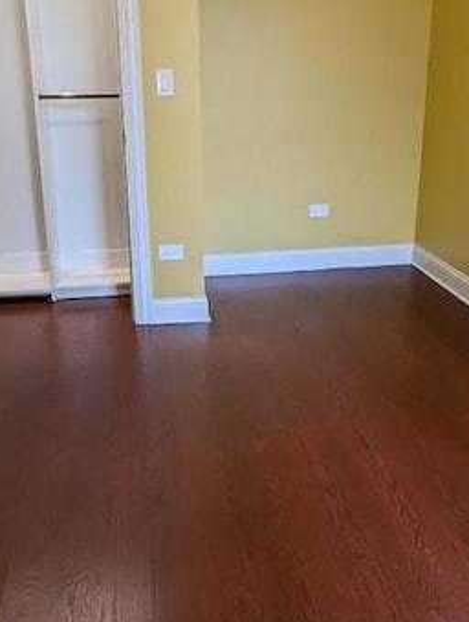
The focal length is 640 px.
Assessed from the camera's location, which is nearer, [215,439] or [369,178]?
[215,439]

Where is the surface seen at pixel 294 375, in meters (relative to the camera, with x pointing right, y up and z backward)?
(0.25, -0.25, -2.72)

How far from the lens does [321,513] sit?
1.95m

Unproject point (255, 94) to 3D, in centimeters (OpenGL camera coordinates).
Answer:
(12, 124, -352)

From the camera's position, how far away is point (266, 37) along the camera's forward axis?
341 cm

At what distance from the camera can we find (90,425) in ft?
7.88

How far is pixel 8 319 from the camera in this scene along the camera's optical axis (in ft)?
10.9

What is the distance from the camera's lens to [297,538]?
1849 millimetres

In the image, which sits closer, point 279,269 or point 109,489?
point 109,489

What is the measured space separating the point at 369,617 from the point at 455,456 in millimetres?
765

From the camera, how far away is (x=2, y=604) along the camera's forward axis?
1.66m

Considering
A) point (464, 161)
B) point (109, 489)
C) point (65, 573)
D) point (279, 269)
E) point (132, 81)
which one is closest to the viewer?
point (65, 573)

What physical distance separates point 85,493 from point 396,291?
220 cm

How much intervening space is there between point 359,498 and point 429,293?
6.15ft

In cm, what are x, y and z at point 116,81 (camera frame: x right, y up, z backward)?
(-65, 129, -345)

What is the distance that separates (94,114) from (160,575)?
101 inches

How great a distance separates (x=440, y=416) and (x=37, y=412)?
1508 millimetres

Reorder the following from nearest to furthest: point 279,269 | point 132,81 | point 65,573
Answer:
point 65,573 < point 132,81 < point 279,269

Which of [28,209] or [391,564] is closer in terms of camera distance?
[391,564]

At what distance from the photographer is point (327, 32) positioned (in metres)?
3.46

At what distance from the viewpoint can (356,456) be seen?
2197 millimetres

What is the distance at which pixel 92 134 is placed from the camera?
3532 millimetres

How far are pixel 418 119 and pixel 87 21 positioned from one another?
199cm
